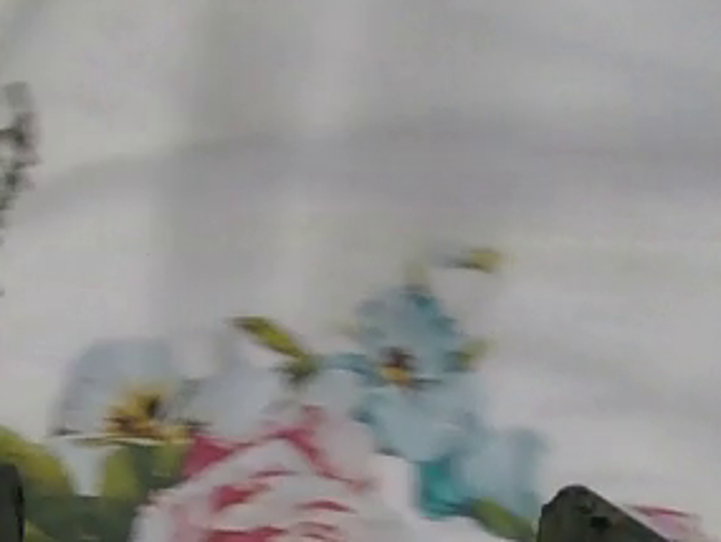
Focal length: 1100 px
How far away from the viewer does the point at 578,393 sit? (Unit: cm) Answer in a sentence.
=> That's 23.1cm.
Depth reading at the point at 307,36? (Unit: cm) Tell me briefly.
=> Looks like 22.4cm.
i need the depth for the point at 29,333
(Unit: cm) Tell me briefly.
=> Maybe 24.0cm.
